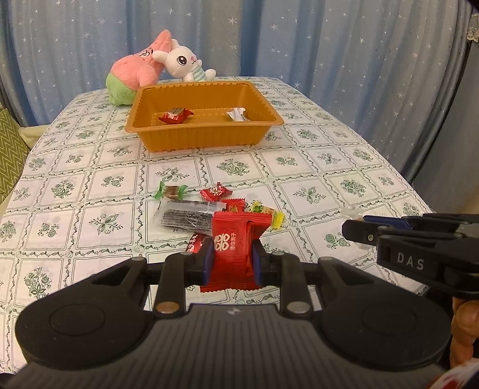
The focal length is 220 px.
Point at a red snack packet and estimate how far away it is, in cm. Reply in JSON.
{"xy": [213, 193], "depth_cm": 30.9}
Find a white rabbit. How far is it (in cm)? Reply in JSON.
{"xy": [182, 64], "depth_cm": 52.5}
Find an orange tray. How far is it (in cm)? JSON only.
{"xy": [210, 127], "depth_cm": 35.9}
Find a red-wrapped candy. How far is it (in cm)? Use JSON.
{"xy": [235, 230], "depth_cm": 14.7}
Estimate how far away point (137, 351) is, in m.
0.040
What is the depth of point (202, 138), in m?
0.381
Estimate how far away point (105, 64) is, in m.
0.755
